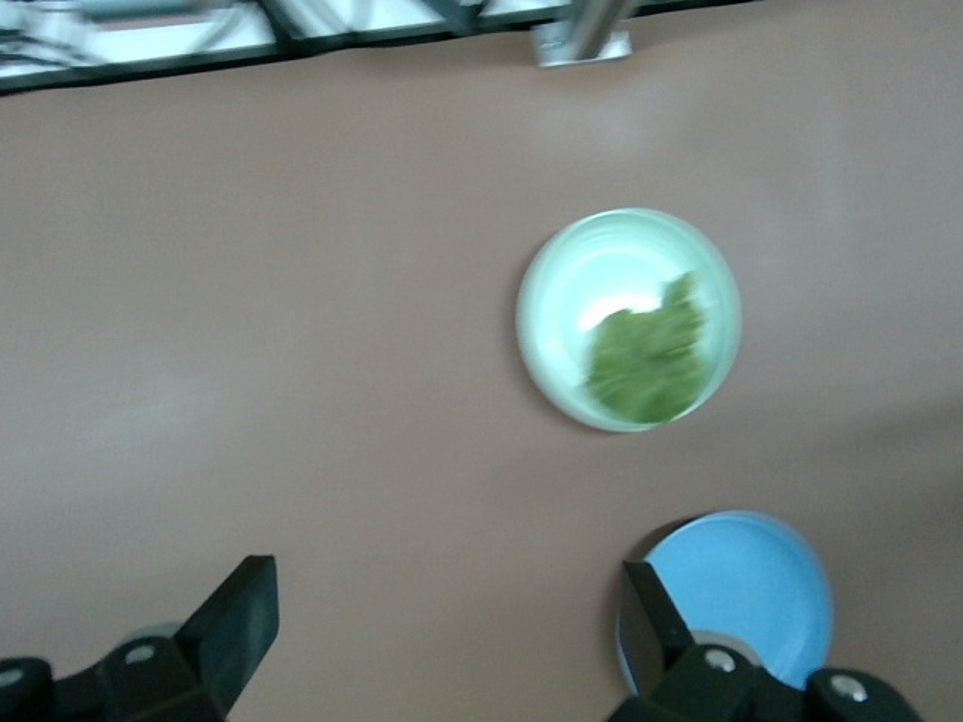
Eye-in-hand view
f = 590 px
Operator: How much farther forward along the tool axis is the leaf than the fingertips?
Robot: 37.2 cm
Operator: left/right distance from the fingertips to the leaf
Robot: 15.7 cm right
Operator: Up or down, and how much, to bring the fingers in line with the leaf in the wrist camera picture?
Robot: 2.3 cm up
